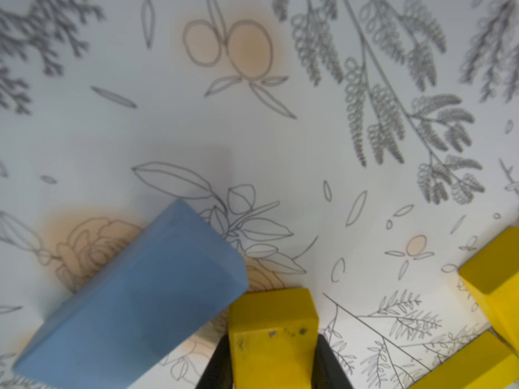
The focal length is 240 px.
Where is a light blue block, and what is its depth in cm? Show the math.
Location: (174, 278)
Edges: (56, 387), (220, 236)
Size in the image = √((220 − 56)² + (387 − 236)²) = 223 px
Real size ≈ 6.1 cm
Depth = focal length × real size ÷ size in the image = 240 × 6.1 ÷ 223 = 6.6 cm
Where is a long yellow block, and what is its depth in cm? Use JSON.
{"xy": [484, 366], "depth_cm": 13.0}
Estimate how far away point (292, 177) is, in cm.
7.3
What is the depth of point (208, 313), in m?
0.069
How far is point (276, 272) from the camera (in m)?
0.087
